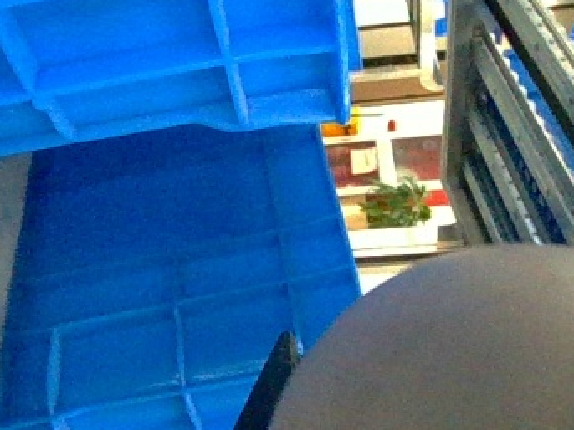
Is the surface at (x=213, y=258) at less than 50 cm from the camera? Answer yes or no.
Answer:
Yes
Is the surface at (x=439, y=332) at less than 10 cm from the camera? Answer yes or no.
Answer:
Yes
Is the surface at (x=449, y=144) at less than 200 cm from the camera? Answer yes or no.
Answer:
Yes
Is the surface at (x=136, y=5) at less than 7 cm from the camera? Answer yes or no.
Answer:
No
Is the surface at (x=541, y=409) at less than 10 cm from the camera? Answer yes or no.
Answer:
Yes
